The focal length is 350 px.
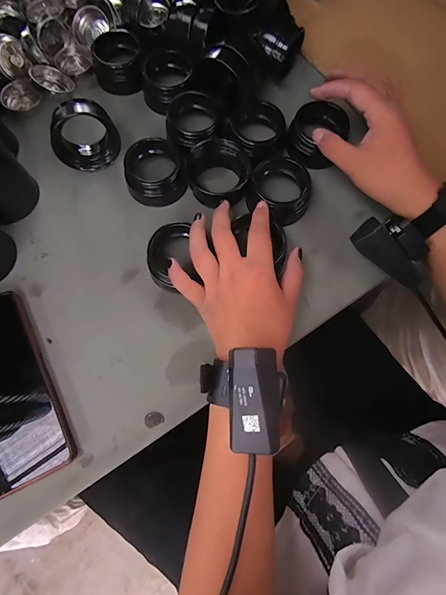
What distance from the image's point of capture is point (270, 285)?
284mm

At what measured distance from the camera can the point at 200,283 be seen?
30.5 cm

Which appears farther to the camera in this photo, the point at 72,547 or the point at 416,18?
the point at 72,547

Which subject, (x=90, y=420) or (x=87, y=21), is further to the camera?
(x=87, y=21)

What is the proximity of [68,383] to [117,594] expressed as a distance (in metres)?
0.798

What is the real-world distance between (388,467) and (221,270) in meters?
0.233

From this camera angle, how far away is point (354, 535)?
27.2 centimetres

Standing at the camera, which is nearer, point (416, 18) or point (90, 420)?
point (90, 420)

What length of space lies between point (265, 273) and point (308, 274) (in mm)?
74

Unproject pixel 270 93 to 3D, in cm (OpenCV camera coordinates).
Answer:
(5.5, -23.8, 40.4)

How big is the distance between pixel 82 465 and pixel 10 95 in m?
0.400

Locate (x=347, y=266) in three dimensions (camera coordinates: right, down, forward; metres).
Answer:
(0.124, -0.031, 0.345)

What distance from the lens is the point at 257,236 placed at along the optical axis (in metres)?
0.294

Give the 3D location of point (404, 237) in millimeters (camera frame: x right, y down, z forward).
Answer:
(158, -52, 301)

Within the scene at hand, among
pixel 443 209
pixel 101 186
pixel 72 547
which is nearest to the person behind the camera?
pixel 443 209

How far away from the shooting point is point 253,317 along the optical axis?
0.278 m

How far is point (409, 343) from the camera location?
732 mm

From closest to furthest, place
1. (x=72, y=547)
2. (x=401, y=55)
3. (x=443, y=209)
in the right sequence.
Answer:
(x=443, y=209)
(x=401, y=55)
(x=72, y=547)

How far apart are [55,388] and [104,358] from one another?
4.7 centimetres

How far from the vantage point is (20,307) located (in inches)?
12.65

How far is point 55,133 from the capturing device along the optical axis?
13.39 inches

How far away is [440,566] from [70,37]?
1.902 ft

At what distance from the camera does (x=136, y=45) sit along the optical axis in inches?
15.73
